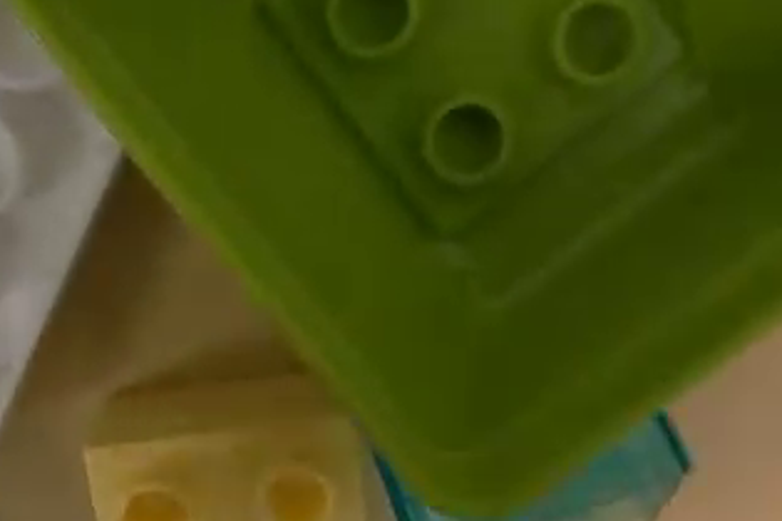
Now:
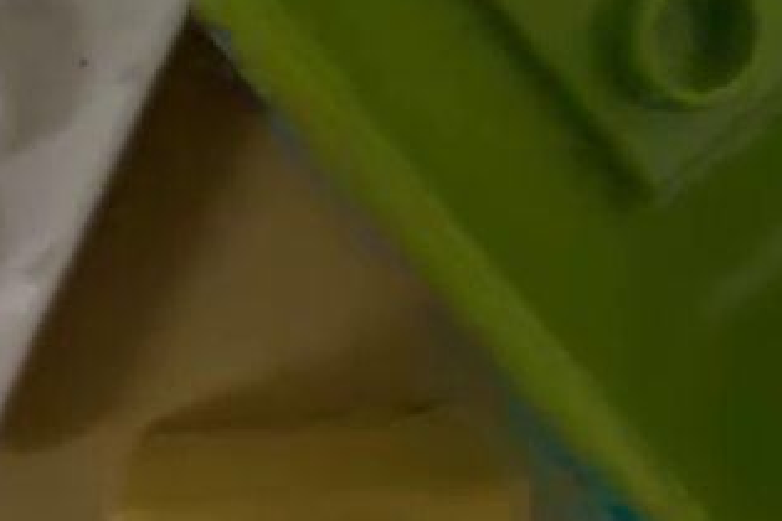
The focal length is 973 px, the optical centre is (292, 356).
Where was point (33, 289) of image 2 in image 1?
[45, 288]
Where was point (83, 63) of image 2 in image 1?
[77, 141]
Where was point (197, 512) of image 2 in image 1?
[152, 436]
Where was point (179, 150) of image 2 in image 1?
[145, 190]
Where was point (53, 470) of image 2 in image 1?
[59, 408]
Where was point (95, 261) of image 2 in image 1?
[88, 265]
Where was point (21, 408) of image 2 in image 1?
[36, 365]
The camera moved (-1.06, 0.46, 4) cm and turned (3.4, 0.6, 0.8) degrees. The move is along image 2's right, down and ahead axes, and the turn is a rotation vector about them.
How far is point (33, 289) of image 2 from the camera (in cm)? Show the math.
Match in image 1: (45, 288)
Lens distortion: small
Corrected for the turn = (45, 288) rotated by (-3.4, -0.6, -0.8) degrees = (34, 349)
Disparity in y = 349 - 289 = 60 px
Pixels from centre = 349 - 356 = -7 px
Depth = (focal length · move down - pixels from centre · move ahead) / disparity = (973 · 0.46 - (-7) · 4) / 60 = (447.58 - (-28)) / 60 = 475.58 / 60 = 7.9 cm
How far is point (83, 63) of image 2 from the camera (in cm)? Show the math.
Match in image 1: (77, 141)
Lens distortion: small
Corrected for the turn = (77, 141) rotated by (-3.4, -0.6, -0.8) degrees = (66, 203)
Disparity in y = 203 - 63 = 140 px
Pixels from centre = 203 - 356 = -153 px
Depth = (focal length · move down - pixels from centre · move ahead) / disparity = (973 · 0.46 - (-153) · 4) / 140 = (447.58 - (-612)) / 140 = 1059.58 / 140 = 7.6 cm
